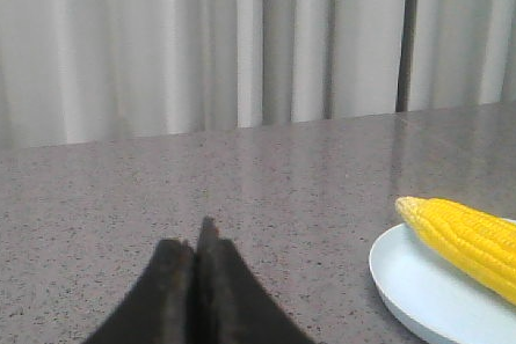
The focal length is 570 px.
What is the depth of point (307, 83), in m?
0.813
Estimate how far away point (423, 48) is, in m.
0.833
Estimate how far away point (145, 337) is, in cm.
7.9
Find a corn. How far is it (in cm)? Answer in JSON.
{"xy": [515, 262], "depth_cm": 37.7}
